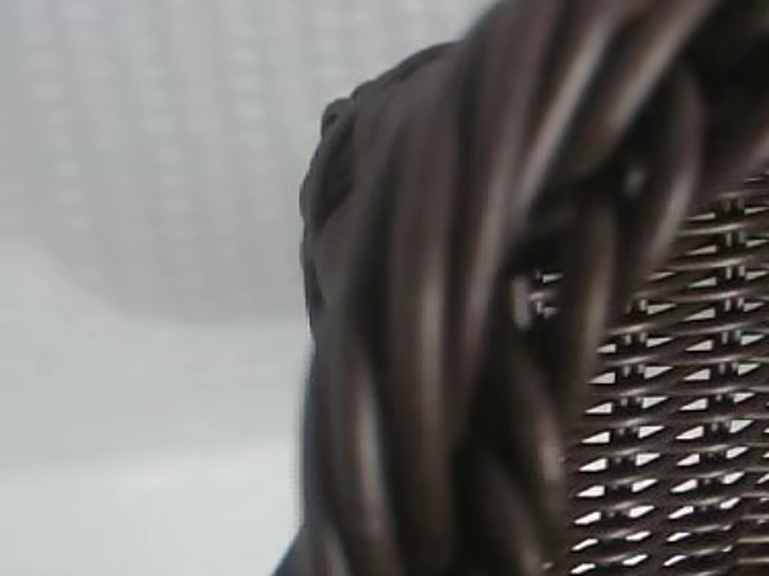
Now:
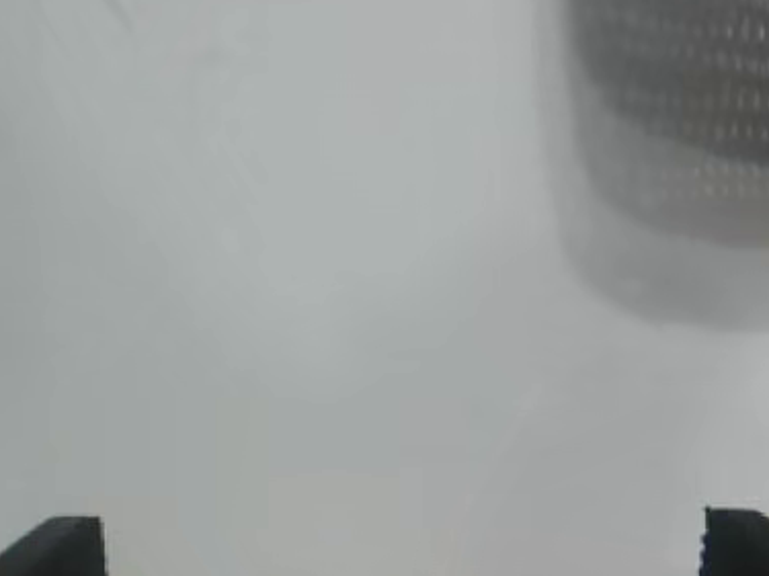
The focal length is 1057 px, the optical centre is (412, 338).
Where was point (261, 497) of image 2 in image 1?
out of view
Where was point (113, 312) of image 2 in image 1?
out of view
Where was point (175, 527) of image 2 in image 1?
out of view
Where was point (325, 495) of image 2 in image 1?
out of view
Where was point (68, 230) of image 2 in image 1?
out of view
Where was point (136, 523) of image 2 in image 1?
out of view
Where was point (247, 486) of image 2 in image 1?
out of view
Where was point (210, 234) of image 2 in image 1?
out of view
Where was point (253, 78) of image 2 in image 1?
out of view
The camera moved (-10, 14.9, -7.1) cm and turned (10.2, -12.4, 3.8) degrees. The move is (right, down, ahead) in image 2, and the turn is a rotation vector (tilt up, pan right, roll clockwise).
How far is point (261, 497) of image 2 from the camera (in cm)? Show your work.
Same point in image 1: out of view, so can't triangulate
Depth by eye ~ 33.0 cm
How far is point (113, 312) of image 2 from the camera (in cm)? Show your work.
Same point in image 1: out of view, so can't triangulate
Depth by eye ~ 32.6 cm
